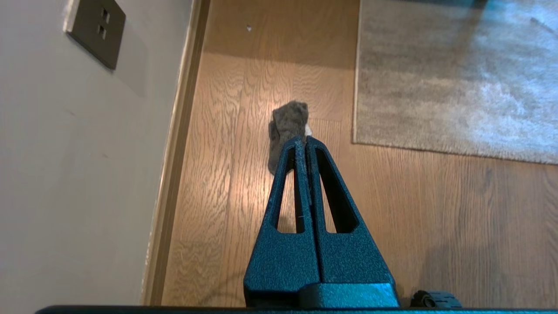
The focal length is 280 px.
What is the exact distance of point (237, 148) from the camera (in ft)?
2.245

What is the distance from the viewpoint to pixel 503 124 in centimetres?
70.7

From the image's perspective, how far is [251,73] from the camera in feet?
2.352

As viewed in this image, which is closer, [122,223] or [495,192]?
[122,223]

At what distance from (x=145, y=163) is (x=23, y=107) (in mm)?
267

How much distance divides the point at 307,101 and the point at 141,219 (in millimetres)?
453

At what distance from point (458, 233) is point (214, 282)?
577mm

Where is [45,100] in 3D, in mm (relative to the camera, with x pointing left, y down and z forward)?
(231, -61, 282)

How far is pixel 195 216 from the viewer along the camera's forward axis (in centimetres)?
65.5

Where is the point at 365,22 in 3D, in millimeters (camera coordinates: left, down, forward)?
(-230, -365, 743)

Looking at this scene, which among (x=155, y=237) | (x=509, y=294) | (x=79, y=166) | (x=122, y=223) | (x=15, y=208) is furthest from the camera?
(x=509, y=294)

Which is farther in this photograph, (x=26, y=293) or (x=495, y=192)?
(x=495, y=192)

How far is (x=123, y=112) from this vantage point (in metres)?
0.425

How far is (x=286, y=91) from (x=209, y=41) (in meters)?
0.237

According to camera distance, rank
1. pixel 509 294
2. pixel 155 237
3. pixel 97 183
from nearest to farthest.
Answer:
pixel 97 183 < pixel 155 237 < pixel 509 294

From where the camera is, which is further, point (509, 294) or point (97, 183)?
point (509, 294)

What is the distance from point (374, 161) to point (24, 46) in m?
0.642

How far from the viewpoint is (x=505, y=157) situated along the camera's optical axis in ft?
2.283

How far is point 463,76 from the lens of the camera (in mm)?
725

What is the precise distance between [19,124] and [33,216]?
9.3 cm

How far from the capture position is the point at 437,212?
26.60 inches

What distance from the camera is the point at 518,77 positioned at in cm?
73.0

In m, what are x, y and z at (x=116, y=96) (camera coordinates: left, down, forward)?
(0.230, -0.093, 0.402)
